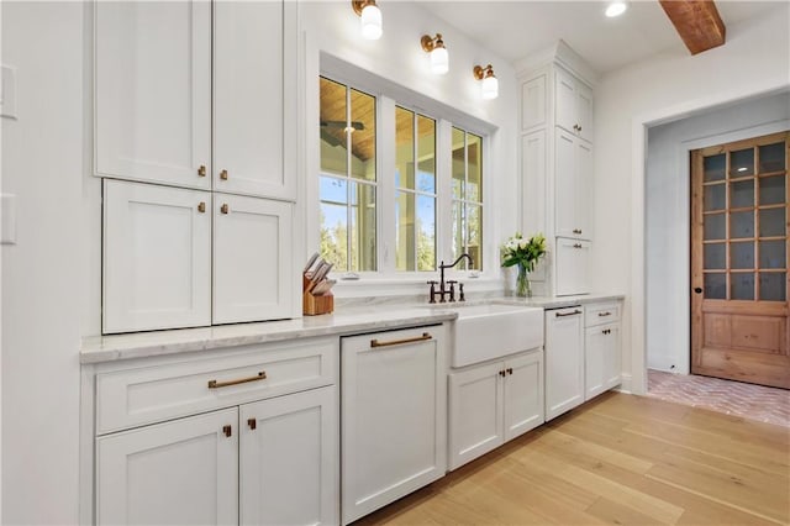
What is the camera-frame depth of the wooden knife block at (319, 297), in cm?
192.5
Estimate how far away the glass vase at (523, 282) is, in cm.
318.6
